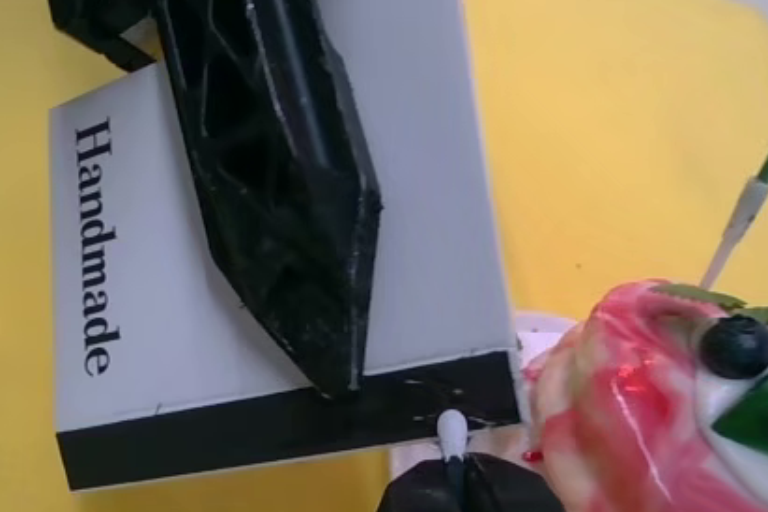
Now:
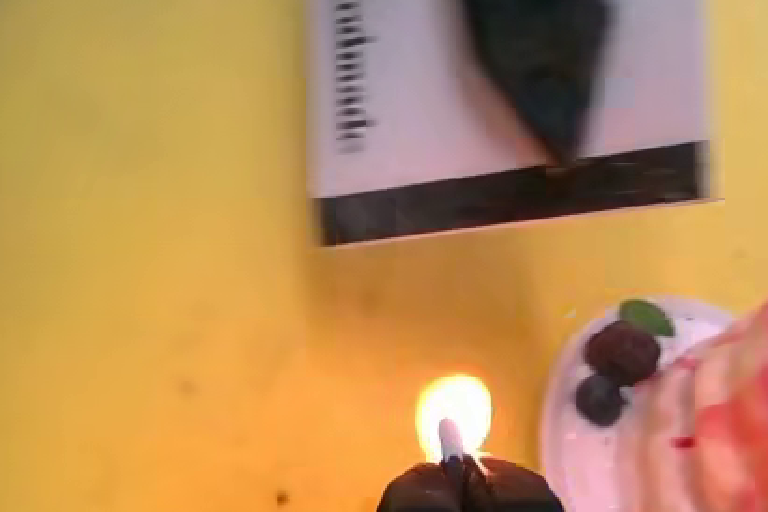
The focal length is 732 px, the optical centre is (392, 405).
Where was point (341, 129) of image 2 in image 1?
moved
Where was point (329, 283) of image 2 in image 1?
hidden
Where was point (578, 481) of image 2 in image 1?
hidden
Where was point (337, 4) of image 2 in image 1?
moved
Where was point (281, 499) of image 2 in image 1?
out of view
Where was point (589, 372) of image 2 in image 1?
hidden
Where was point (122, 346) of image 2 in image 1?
out of view
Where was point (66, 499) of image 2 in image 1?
out of view
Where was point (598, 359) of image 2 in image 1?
hidden
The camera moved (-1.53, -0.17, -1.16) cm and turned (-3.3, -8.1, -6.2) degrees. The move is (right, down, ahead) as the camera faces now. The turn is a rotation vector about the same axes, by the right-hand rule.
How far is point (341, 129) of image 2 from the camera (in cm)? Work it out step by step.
Match in image 1: it moved, so can't triangulate
Depth ≈ 15.6 cm
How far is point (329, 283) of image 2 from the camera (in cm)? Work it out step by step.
Match in image 1: hidden, so can't triangulate
Depth ≈ 20.5 cm
